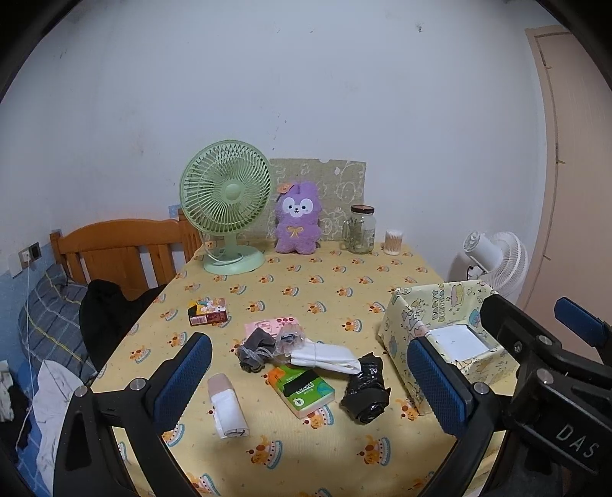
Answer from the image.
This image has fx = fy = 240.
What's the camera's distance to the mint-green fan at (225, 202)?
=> about 46.6 cm
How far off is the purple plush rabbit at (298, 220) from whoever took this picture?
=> about 68.3 cm
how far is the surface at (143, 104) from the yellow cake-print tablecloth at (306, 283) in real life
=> about 87.8 cm
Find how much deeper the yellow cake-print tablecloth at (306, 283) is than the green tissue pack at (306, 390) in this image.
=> about 29.6 cm
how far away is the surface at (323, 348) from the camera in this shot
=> about 29.8 cm
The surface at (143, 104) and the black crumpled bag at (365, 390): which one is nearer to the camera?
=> the black crumpled bag at (365, 390)
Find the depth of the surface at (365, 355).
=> about 31.1 cm
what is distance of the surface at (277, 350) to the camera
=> about 27.6 cm
